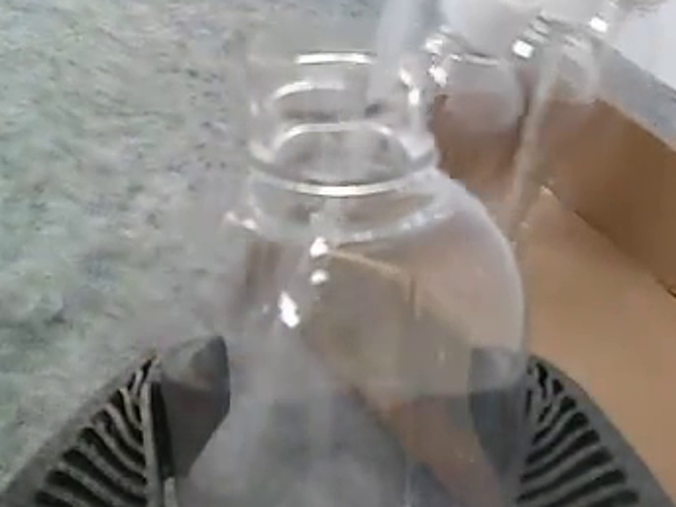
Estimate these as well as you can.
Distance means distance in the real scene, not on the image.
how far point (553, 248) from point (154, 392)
About 309 millimetres.
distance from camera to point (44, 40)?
About 384 millimetres.
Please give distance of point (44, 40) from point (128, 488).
About 321 millimetres.
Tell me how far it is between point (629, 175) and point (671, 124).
About 172 millimetres.
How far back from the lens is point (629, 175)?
About 395 millimetres.
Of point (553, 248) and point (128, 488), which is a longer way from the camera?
Point (553, 248).
